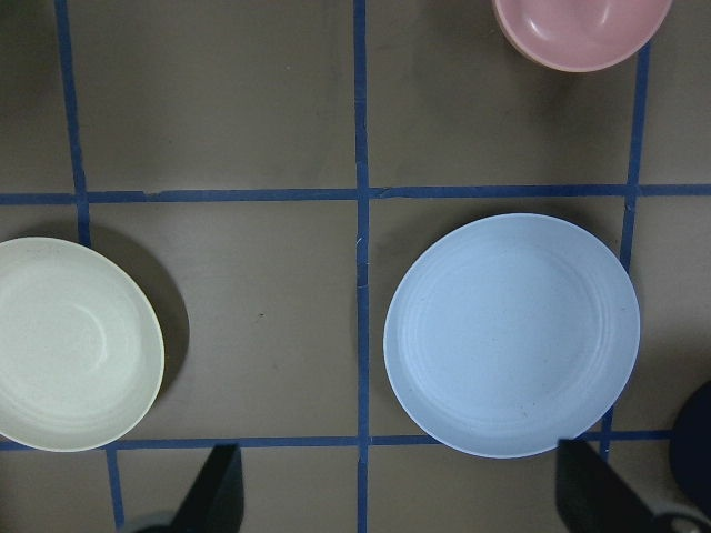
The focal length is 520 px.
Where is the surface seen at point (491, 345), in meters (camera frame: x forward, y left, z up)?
(0.478, -0.124, -0.073)

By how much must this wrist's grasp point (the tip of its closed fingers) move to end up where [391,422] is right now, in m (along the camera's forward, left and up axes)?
(0.339, -0.021, -0.093)

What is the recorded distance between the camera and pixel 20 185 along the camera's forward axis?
0.446 meters

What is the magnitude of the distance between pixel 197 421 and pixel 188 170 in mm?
237

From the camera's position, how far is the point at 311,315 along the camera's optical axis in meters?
0.475

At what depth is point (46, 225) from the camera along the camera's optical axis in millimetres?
453

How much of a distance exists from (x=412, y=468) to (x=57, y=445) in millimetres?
334

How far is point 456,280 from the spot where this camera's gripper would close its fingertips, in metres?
0.315

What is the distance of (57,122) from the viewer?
0.436 meters

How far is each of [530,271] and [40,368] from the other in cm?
45.6

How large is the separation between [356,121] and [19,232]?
31.1cm

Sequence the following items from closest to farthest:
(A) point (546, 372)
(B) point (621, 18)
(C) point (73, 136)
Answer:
(B) point (621, 18), (C) point (73, 136), (A) point (546, 372)

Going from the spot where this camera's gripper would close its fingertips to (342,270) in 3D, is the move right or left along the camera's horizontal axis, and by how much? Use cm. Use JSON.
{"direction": "left", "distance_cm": 2.5}

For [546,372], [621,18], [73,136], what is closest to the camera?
[621,18]

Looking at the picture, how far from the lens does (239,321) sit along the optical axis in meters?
0.474

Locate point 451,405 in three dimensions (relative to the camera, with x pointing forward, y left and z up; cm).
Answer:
(48.8, -8.9, -13.2)

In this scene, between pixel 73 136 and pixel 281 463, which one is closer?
pixel 73 136

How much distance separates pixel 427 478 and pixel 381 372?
0.398 ft

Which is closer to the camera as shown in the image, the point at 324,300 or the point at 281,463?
the point at 324,300

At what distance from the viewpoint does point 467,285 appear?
1.526ft

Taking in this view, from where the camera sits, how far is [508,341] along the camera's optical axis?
47.8 cm

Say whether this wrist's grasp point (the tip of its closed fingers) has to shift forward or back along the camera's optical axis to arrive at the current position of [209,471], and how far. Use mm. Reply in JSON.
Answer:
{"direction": "back", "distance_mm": 31}

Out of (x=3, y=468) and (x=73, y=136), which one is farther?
(x=3, y=468)

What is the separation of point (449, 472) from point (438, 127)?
1.085 ft

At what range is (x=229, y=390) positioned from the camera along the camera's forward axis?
0.489 metres

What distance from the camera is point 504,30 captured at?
0.379m

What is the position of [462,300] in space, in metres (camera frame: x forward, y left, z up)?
(0.468, -0.095, -0.031)
